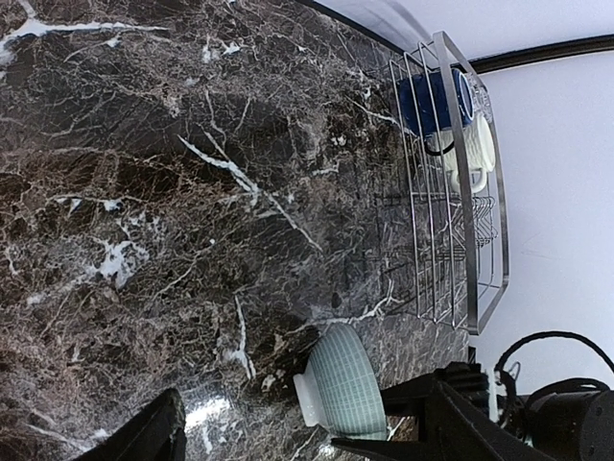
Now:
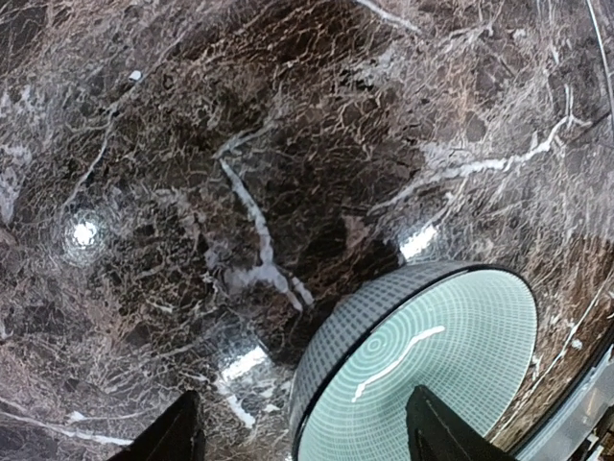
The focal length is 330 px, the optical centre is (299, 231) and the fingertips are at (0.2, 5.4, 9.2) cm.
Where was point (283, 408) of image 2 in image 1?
[228, 441]
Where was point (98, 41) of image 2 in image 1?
[199, 214]
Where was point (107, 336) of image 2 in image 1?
[153, 374]
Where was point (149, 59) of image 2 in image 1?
[219, 235]
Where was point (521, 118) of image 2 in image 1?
[360, 297]
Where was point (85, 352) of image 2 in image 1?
[133, 383]
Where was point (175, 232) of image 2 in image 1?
[208, 324]
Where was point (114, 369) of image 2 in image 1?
[147, 397]
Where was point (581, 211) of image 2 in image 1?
[393, 353]
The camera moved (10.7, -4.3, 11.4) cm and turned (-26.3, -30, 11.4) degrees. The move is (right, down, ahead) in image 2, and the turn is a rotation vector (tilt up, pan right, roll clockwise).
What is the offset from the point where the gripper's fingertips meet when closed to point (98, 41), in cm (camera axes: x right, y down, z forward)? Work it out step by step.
Same point in image 1: (199, 214)
Lens distortion: too large to triangulate
Estimated depth ≈ 9.0 cm
Right of the camera ≈ -7.2 cm
Down from the camera ≈ -6.8 cm
From the fingertips = (right, down, depth) - fingertips = (-7.2, -6.8, 9.0) - (0.2, 5.4, 9.2) = (-7.4, -12.2, -0.2) cm
Would closing now pinch that exact spot? no
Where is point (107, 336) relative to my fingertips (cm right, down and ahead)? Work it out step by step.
Same point in image 1: (153, 374)
Lens distortion: large, but it has little effect on this depth
Without the rotation = (153, 374) rotated by (26.3, 30, -11.4) degrees = (353, 214)
Parallax in x = 353 - 107 = 246 px
Pixels from centre = 353 - 299 = 54 px
Depth = (focal length · move right - pixels from centre · move ahead) / parallax = (330 · 10.7 - 54 · 11.4) / 246 = (3531 - 615.6) / 246 = 2915.4 / 246 = 11.9 cm
Right of the camera ≈ -8.1 cm
Down from the camera ≈ 4.4 cm
From the fingertips = (right, down, depth) - fingertips = (-8.1, 4.4, 11.9) - (0.2, 5.4, 9.2) = (-8.3, -1.0, 2.7) cm
Would closing now pinch that exact spot? no
